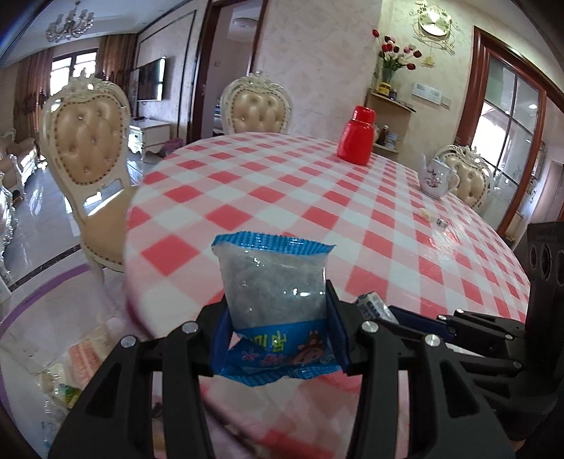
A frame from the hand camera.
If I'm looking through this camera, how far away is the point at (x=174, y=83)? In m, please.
2.19
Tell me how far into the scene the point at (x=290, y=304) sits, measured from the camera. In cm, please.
10
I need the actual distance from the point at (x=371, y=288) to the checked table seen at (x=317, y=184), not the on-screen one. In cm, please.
32
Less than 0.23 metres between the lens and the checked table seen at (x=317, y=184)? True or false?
false
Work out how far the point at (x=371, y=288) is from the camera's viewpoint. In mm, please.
254
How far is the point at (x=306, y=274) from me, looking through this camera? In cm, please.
11
